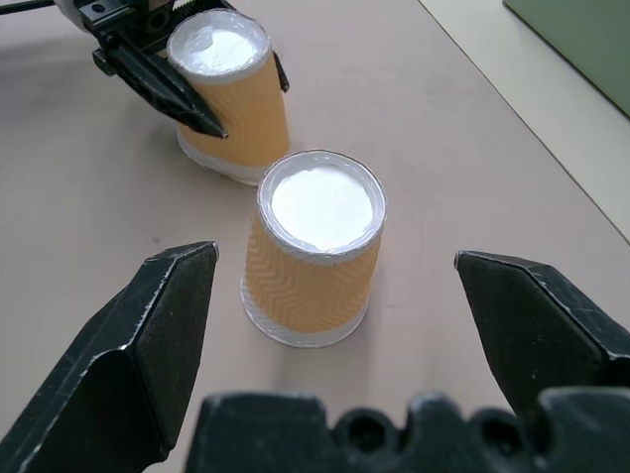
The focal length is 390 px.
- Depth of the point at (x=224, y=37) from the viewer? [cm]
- 21.1 centimeters
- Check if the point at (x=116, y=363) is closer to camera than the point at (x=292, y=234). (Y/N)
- Y
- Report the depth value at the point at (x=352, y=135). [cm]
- 30.2 centimeters
